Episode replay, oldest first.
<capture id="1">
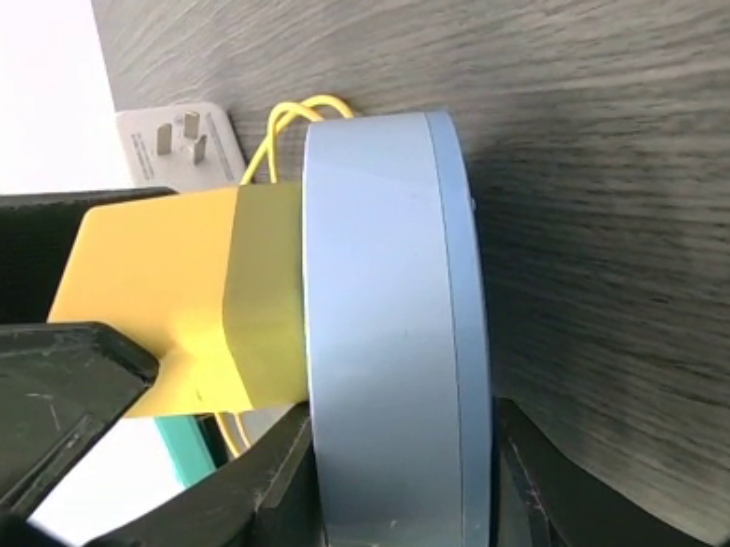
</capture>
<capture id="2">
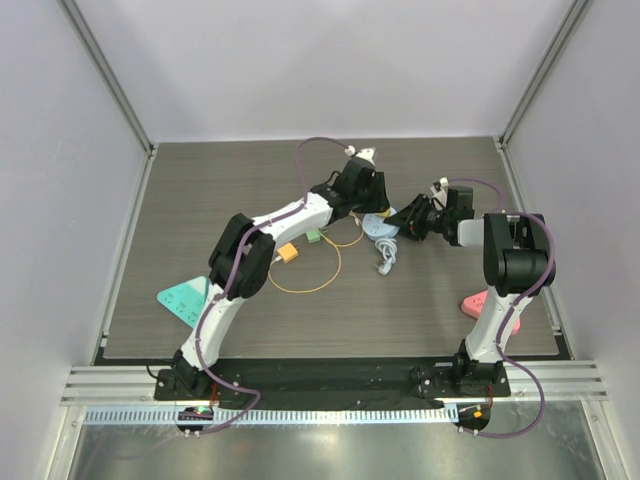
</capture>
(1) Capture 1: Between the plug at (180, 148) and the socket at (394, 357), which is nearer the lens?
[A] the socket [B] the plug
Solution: [A] the socket
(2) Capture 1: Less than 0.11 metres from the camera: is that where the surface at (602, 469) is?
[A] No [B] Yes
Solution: [A] No
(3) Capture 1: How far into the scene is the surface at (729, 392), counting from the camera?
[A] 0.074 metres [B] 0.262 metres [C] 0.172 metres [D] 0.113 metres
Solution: [D] 0.113 metres
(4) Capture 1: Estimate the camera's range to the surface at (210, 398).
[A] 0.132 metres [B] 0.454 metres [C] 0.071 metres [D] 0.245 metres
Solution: [A] 0.132 metres
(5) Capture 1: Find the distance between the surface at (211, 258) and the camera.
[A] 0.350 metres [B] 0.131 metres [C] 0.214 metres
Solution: [B] 0.131 metres
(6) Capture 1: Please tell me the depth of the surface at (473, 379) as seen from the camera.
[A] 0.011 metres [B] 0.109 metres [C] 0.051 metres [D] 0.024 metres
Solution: [B] 0.109 metres
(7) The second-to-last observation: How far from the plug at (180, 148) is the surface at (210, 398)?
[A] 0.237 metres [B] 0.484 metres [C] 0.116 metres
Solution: [A] 0.237 metres
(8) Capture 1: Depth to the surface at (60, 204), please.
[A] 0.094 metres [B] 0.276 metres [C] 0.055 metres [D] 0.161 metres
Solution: [D] 0.161 metres
